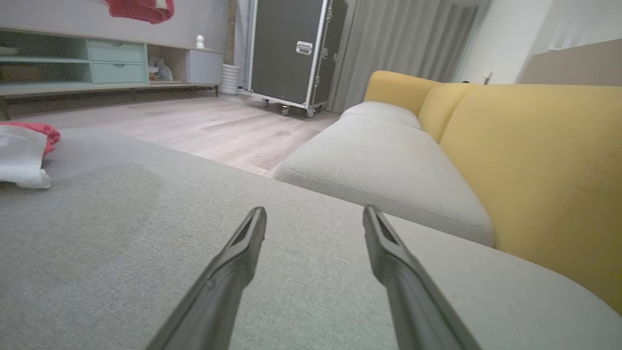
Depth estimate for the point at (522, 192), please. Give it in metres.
0.545 m
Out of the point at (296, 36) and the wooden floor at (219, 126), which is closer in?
the wooden floor at (219, 126)
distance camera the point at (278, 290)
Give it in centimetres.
22.0 cm
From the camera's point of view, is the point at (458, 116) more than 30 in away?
yes
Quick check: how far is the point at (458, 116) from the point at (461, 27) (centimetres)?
242.5 cm
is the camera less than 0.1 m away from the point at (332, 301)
no
